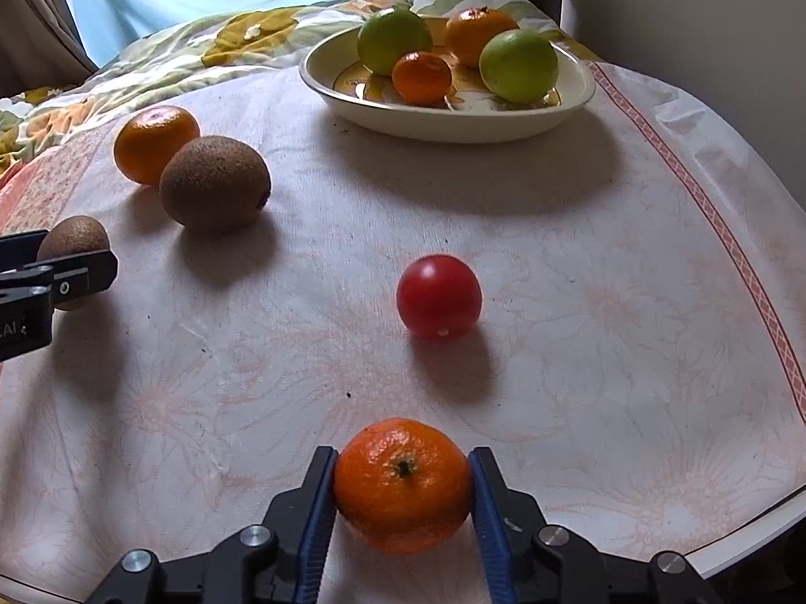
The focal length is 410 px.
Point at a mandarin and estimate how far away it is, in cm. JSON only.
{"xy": [401, 485], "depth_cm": 9.7}
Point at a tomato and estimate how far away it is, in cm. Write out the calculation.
Pixel: (439, 296)
Edges: (395, 297), (482, 297)
Apparent span = 482 − 395 = 87 px
Actual span ≈ 3.1 cm
Distance = focal length × actual span / apparent span = 410 × 3.1 / 87 = 14.6 cm
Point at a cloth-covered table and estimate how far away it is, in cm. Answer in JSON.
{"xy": [630, 274], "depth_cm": 16.6}
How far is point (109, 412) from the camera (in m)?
0.14
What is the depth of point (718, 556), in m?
0.10
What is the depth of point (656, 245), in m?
0.17
